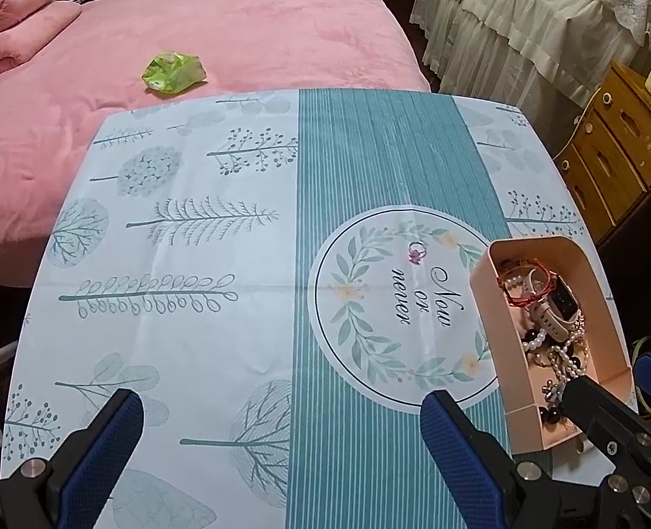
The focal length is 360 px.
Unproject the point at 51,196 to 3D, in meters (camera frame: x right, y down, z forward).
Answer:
(-0.545, -0.153, 0.567)

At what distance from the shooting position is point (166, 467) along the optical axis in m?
0.23

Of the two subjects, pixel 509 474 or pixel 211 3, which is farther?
pixel 211 3

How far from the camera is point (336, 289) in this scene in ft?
1.03

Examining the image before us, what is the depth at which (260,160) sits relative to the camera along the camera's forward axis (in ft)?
1.30

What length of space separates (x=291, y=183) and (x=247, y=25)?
2.790 ft

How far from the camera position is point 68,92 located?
75.2cm

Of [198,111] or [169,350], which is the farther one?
[198,111]

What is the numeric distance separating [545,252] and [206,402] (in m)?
0.35

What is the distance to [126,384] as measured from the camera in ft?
0.85

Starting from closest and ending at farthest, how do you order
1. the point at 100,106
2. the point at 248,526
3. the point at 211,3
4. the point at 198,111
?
the point at 248,526
the point at 198,111
the point at 100,106
the point at 211,3

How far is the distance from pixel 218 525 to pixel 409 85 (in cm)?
82.6

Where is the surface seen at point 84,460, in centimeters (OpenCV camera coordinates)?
(-5.7, 4.6, 6.2)

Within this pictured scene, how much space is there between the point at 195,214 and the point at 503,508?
0.36 metres

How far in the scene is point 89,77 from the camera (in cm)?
79.0

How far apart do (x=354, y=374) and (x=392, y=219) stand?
161 millimetres

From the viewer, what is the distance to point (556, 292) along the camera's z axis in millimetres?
302

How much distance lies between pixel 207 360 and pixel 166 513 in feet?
0.44

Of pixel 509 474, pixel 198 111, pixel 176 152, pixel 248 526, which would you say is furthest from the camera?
pixel 198 111

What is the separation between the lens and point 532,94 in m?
0.95

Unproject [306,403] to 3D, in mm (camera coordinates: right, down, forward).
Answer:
(-13, 107, 263)

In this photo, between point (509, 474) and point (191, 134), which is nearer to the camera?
point (509, 474)

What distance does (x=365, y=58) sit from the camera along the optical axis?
778mm
